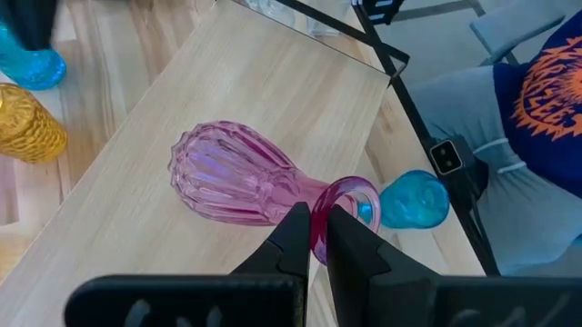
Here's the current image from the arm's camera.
Any idea how far the spot at (x=47, y=232) is from the person at (x=536, y=91), in centimeters? Answer: 89.8
I'd like the distance from the camera to the spot at (x=248, y=37). [centimeters] Answer: 29.3
Please tell me the depth of the person at (x=536, y=91) as seen from the camera. [centimeters] Answer: 67.1
What's the depth of the spot at (x=479, y=190) in this frame, in centimeters? Answer: 81.8
Give me the range from the camera to the spot at (x=374, y=245). [centimeters] Answer: 7.1
I'm trying to tell which is farther from the camera, the spot at (x=105, y=234) or the spot at (x=410, y=210). Answer: spot at (x=410, y=210)
